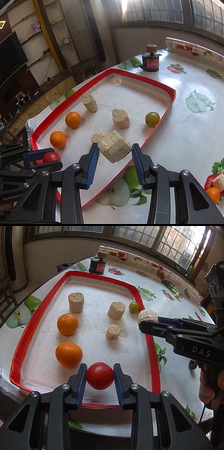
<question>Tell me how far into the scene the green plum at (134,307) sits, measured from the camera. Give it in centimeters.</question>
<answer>Around 23.9 cm.</answer>
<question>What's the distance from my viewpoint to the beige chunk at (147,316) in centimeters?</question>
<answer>Around 14.9 cm.</answer>
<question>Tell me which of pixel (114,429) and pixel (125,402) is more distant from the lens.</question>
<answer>Pixel (114,429).</answer>
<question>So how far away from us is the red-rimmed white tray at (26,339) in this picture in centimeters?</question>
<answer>Around 11.7 cm.</answer>
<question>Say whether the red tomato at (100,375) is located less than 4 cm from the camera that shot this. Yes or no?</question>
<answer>No.</answer>
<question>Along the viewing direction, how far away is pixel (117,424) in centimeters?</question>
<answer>Around 11.1 cm.</answer>
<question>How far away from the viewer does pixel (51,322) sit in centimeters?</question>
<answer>Around 17.0 cm.</answer>
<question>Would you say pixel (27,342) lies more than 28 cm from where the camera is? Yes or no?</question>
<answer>No.</answer>
